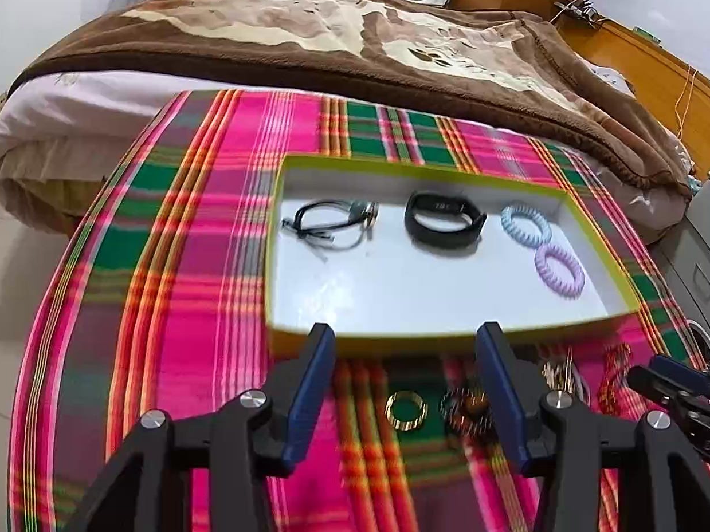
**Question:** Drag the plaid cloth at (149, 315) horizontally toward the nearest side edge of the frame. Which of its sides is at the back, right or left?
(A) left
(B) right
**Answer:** (B)

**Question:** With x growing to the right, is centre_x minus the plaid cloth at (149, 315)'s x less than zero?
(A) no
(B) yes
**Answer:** (A)

